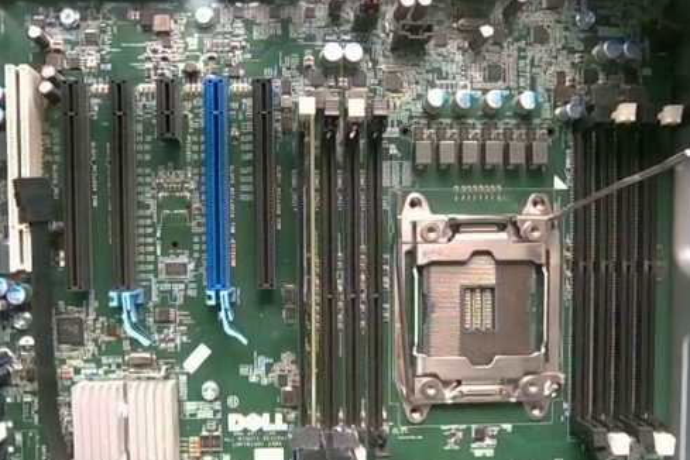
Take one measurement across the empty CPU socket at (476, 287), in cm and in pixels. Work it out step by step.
True size ≈ 8.4 cm
Edge pixels: (476, 215), (478, 402)
Size in pixels = √((478 - 476)² + (402 - 215)²) = 187 px
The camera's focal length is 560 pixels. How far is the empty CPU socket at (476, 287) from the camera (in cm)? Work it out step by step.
Distance = focal length × true size / size in pixels = 560 × 8.4 / 187 = 25.2 cm
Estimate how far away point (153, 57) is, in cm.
24.5
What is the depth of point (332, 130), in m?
0.24
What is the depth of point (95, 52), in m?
0.24
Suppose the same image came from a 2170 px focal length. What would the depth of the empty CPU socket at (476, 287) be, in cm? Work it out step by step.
Distance = focal length × true size / size in pixels = 2170 × 8.4 / 187 = 97.5 cm
